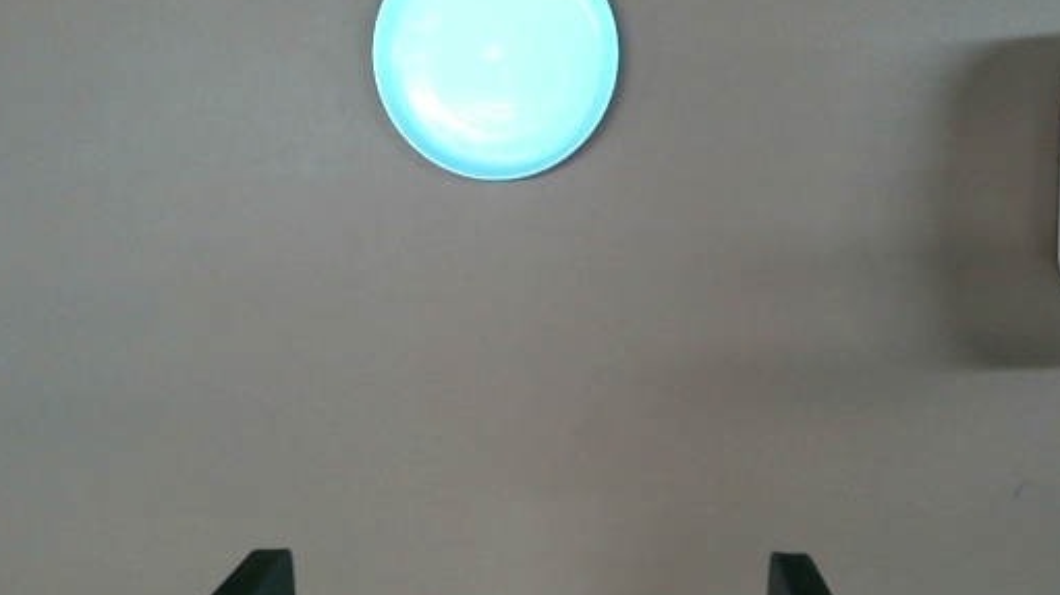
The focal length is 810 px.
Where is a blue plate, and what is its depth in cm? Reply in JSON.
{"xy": [494, 42], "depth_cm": 61.1}
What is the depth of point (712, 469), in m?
0.66
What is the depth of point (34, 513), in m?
0.69
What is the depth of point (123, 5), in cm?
62.2
